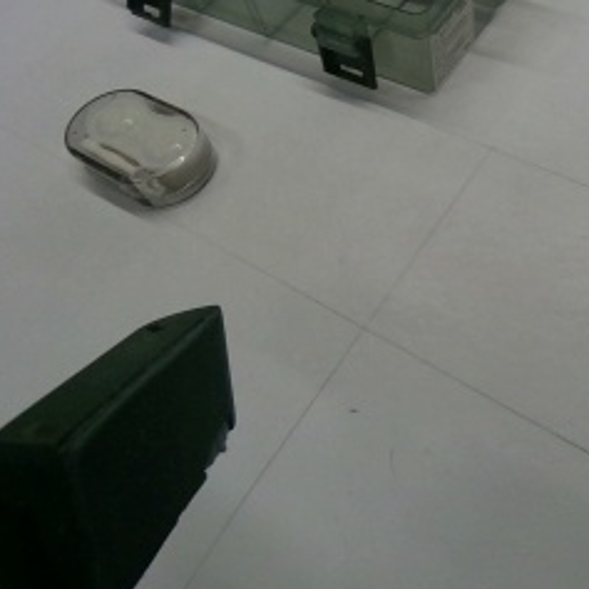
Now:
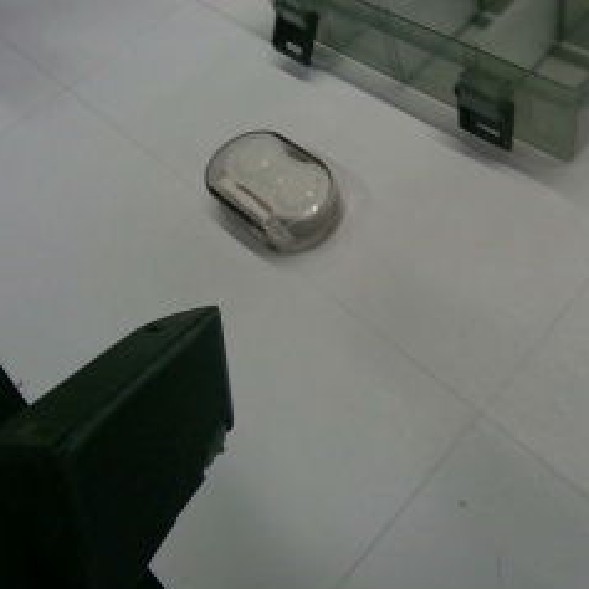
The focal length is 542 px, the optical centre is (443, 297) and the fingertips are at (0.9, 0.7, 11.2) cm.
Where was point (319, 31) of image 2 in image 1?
out of view
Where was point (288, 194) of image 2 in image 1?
[155, 147]
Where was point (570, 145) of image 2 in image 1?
[429, 76]
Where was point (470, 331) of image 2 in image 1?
[349, 256]
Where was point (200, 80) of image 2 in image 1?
[53, 51]
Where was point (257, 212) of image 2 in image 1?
[123, 167]
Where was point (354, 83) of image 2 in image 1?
[218, 42]
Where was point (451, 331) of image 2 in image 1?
[330, 259]
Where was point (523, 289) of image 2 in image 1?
[396, 212]
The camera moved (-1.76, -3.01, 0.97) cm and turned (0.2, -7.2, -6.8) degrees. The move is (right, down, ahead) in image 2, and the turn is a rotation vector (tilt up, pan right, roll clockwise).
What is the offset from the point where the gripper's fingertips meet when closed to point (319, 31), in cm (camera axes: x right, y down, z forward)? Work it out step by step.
In image 1: out of view, so can't triangulate
Estimated depth ~ 27.6 cm
Right of the camera ~ -6.4 cm
Down from the camera ~ -13.7 cm
From the fingertips = (right, down, depth) - fingertips = (-6.4, -13.7, 27.6) - (0.9, 0.7, 11.2) = (-7.3, -14.4, 16.4) cm
If I closed now, would that point be between the fingertips? no
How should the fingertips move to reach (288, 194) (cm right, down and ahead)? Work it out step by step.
In image 1: (155, 147)
Lens distortion: small
With the camera's turn undone = (155, 147) rotated by (-0.2, 7.2, 6.8) degrees = (255, 130)
Shift in y = 130 - 194 = -64 px
Pixels from centre = 130 - 297 = -167 px
Depth = (focal length * move down - pixels from centre * move ahead) / shift = (542 * (-3.01) - (-167) * 0.97) / (-64) = (-1631.42 - (-161.99)) / (-64) = -1469.43 / (-64) = 23.0 cm
Right of the camera = (x - centre x) * depth / focal length = (288 - 443) * 23.0 / 542 = -6.6 cm
Down from the camera = (y - centre y) * depth / focal length = (194 - 297) * 23.0 / 542 = -4.4 cm
From the fingertips = (right, down, depth) - fingertips = (-6.6, -4.4, 23.0) - (0.9, 0.7, 11.2) = (-7.5, -5.1, 11.8) cm
If I closed now, would that point be between the fingertips? no
